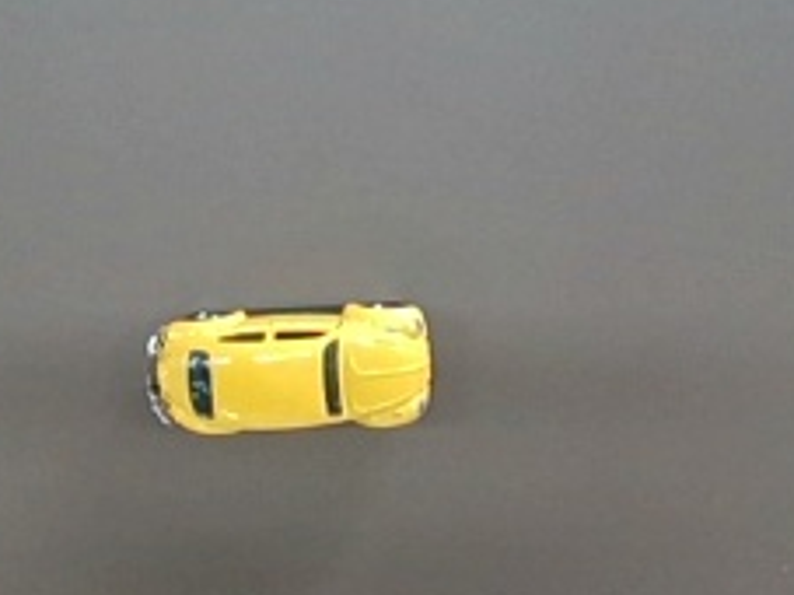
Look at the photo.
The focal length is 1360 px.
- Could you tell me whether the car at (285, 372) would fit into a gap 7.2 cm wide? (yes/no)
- Yes.
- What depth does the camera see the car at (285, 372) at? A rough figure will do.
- The car at (285, 372) has a depth from the camera of 51 cm.
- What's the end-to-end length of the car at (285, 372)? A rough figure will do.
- The estimated length of the car at (285, 372) is 11 cm.
